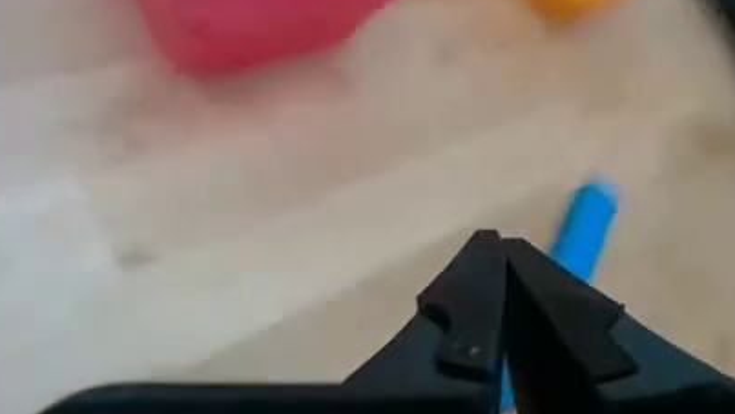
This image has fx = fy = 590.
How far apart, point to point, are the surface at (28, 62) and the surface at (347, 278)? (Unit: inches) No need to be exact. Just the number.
7
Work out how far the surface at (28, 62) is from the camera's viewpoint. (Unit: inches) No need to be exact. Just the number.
11
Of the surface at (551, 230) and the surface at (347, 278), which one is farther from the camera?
surface at (551, 230)
